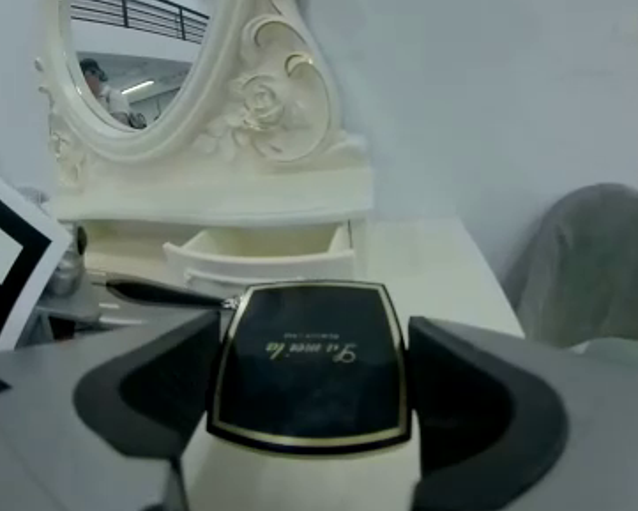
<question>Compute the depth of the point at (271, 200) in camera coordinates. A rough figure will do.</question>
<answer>254 millimeters</answer>
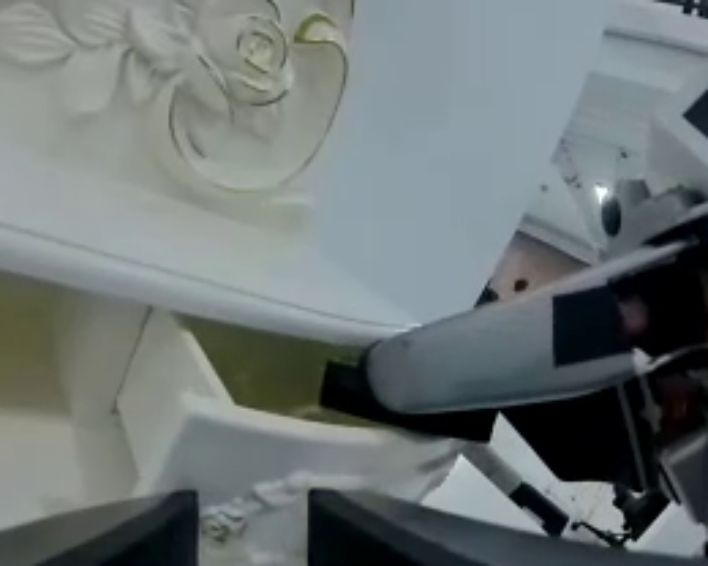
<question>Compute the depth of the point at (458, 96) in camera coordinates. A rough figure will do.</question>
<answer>440 millimeters</answer>
